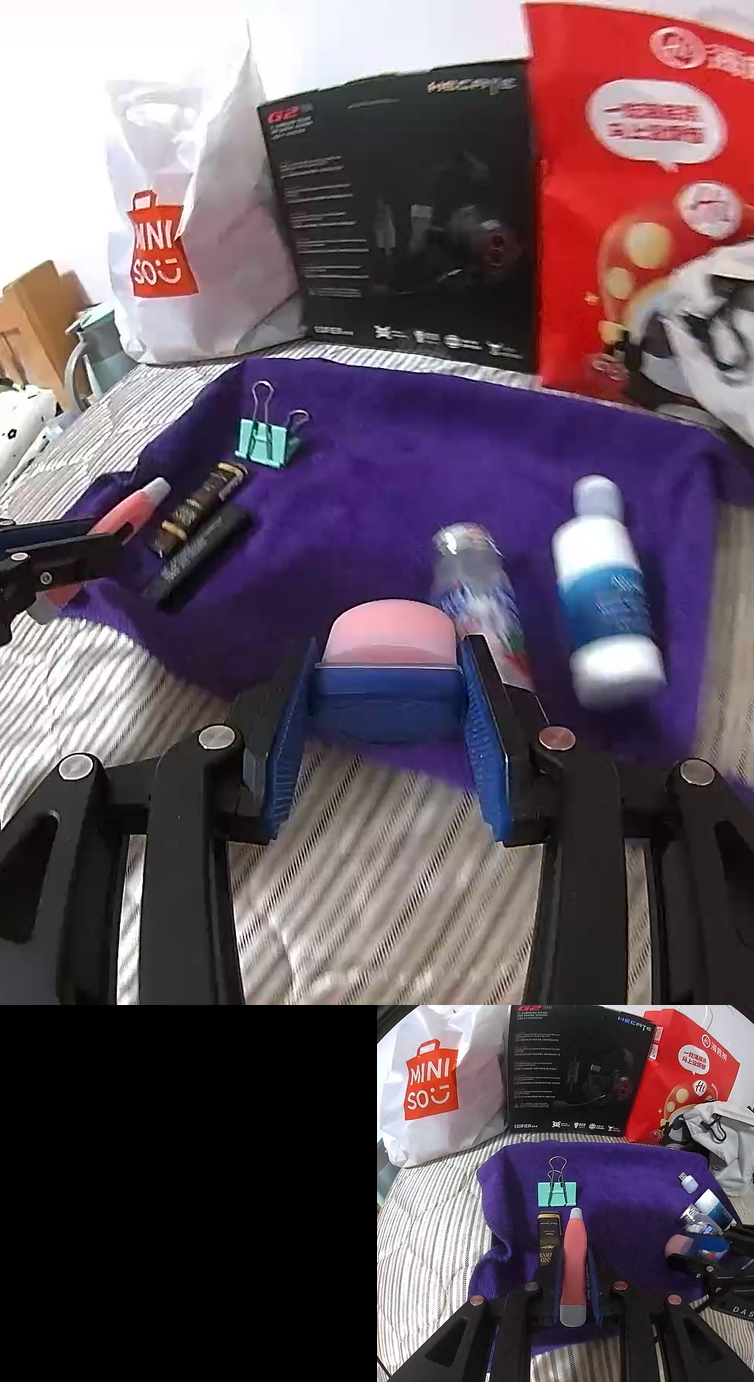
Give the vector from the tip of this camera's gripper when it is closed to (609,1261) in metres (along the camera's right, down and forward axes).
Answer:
(0.037, 0.021, 0.032)

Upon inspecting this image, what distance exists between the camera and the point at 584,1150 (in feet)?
0.738

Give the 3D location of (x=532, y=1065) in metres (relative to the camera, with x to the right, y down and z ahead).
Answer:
(-0.049, -0.185, 0.204)

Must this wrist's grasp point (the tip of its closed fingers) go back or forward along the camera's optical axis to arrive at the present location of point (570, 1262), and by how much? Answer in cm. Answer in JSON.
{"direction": "back", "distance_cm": 1.8}

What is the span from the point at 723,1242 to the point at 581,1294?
15.8 centimetres

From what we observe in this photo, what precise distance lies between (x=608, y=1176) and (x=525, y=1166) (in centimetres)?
10.8

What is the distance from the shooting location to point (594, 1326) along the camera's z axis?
118 mm

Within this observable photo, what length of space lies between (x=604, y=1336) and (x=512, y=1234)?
4.69 inches

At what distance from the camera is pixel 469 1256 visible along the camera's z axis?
0.506 ft

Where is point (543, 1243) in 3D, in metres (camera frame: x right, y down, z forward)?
(-0.020, 0.045, 0.157)

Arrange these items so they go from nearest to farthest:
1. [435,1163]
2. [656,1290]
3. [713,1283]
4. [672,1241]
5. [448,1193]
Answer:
[713,1283] < [656,1290] < [672,1241] < [448,1193] < [435,1163]

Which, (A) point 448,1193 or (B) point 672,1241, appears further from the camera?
(A) point 448,1193

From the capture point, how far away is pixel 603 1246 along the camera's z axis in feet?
0.557

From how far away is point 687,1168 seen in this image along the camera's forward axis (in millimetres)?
256

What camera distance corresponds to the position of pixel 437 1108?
160 mm

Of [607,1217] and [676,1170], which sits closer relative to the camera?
[607,1217]

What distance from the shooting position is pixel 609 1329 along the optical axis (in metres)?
0.116

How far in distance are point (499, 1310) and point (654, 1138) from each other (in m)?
0.345

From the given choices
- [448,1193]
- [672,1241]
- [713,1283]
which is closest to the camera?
[713,1283]

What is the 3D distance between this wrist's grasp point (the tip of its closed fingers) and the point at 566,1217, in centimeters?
6.3

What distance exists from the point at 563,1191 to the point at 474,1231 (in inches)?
4.23

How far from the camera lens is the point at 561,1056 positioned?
0.198 m

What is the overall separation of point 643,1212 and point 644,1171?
7.5cm

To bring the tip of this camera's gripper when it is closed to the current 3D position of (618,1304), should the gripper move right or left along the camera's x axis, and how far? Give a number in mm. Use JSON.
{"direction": "right", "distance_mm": 17}

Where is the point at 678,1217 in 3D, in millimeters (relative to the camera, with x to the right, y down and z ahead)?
(151, 30, 202)

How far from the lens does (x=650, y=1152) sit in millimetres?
241

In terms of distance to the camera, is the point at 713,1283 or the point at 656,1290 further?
the point at 656,1290
